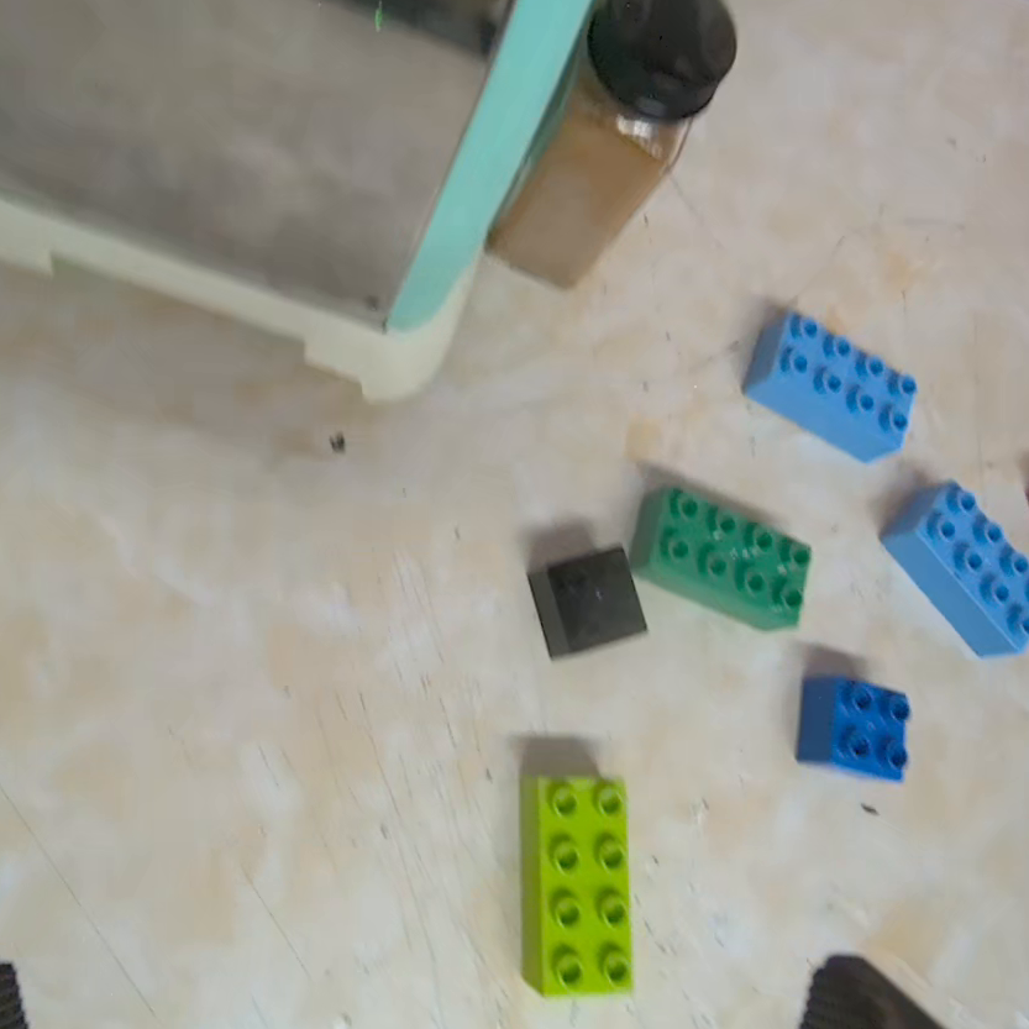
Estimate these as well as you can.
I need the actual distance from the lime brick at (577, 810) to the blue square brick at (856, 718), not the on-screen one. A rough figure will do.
12 cm
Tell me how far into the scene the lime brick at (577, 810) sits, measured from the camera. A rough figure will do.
28 cm
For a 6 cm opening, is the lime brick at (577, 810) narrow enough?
yep
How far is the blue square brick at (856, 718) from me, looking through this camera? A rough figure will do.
31 cm
